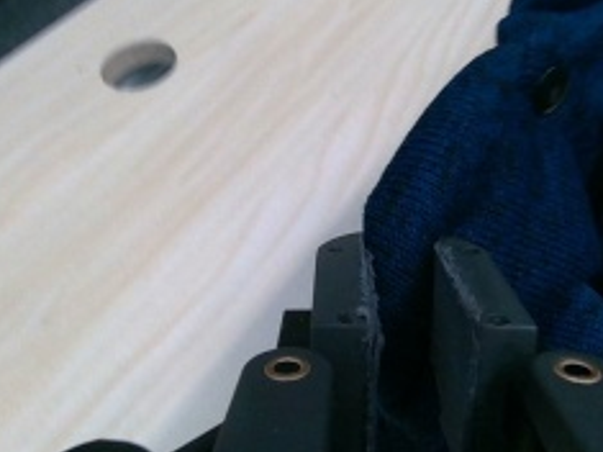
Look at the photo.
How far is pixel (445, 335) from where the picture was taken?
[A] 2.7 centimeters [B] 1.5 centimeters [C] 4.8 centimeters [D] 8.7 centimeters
D

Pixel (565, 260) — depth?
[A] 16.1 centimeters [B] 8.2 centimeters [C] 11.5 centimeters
C

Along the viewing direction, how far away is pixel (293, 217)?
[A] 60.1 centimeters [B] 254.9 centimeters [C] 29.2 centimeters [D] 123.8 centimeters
C

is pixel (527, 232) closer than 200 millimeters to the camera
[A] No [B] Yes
B

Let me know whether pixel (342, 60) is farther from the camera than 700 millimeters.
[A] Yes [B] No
B

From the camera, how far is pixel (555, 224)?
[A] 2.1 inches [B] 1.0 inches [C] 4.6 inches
C

